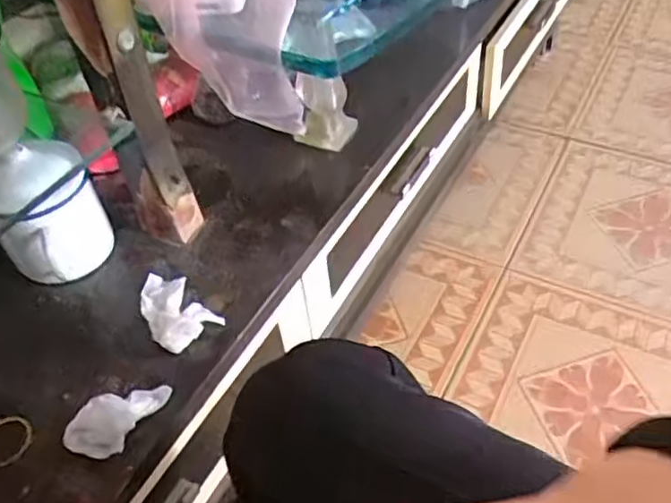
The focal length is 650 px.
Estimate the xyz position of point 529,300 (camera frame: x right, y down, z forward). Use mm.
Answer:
(325, 82, 1073)

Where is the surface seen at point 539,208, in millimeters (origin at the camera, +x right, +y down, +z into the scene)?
(397, -83, 1244)

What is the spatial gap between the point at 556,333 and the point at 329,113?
1.685 ft

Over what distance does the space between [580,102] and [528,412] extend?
2.861ft

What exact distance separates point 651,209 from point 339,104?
2.398 feet

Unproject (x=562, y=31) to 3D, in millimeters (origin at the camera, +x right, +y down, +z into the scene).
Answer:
(638, -619, 1800)

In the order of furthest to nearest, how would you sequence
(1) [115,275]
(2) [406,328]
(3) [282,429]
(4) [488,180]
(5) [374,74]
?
(4) [488,180]
(2) [406,328]
(5) [374,74]
(1) [115,275]
(3) [282,429]

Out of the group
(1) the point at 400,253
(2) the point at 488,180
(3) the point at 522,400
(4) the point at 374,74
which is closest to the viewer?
(4) the point at 374,74

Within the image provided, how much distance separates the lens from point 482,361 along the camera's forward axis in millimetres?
995

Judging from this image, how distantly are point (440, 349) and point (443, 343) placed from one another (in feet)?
0.05

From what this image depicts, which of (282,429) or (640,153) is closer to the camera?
(282,429)

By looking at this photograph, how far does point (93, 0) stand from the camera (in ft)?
1.77

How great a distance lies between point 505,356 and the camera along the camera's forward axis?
1.00 m

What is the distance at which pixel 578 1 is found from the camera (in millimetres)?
1822

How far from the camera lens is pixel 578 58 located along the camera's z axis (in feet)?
5.35

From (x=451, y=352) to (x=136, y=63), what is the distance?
2.096 feet

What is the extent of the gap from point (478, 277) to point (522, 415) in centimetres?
27.6

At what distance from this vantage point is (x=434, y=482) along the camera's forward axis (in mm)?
456

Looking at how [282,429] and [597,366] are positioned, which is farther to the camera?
[597,366]

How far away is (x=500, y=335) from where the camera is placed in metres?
1.02

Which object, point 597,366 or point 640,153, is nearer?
point 597,366

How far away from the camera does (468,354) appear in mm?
1003

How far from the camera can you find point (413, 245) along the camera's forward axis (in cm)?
119.8
